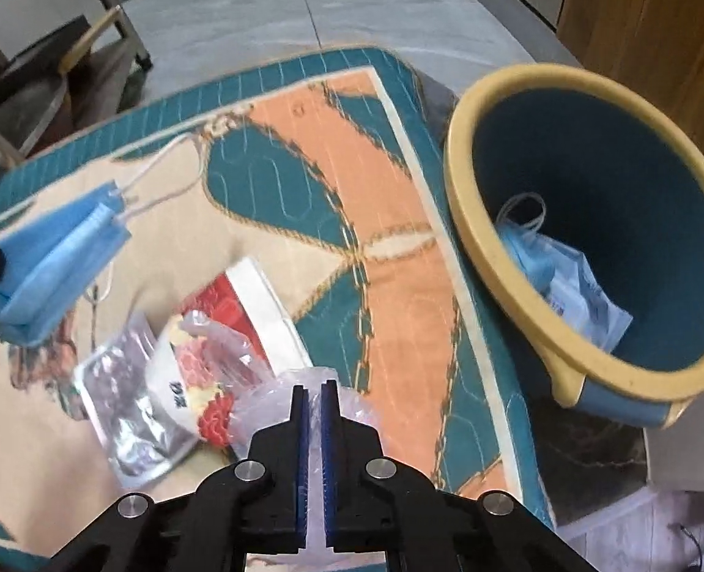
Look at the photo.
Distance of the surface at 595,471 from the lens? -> It's about 342 mm away.
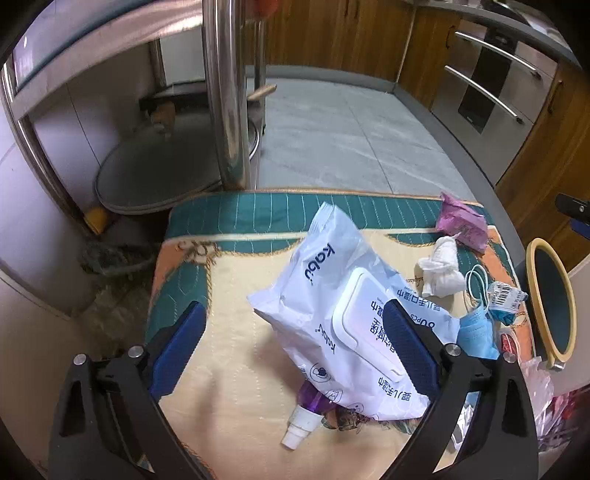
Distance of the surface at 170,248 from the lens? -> It's about 220 mm away.
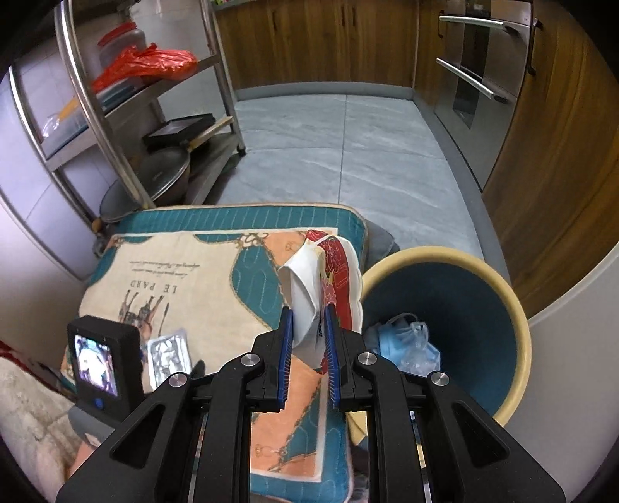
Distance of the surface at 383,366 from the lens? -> It's about 73 mm away.
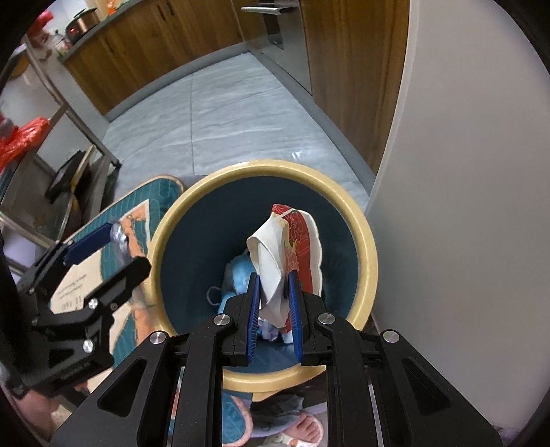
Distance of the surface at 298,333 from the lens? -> It's about 75 mm away.
